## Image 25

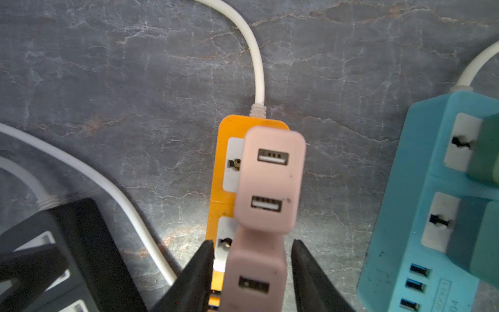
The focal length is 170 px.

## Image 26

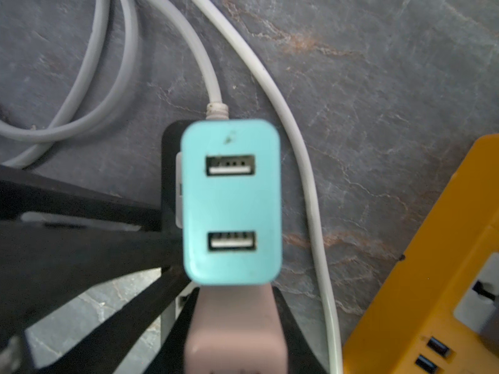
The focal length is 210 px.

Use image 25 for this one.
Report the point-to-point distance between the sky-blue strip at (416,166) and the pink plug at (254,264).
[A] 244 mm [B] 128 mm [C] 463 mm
[B]

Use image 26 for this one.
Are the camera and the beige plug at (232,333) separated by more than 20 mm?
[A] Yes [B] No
[A]

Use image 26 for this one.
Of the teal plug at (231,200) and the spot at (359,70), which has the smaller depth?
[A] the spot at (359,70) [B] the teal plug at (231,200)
[B]

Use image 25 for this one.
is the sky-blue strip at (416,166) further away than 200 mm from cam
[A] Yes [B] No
[B]

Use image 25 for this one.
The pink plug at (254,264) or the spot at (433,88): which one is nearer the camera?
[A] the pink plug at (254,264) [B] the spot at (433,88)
[A]

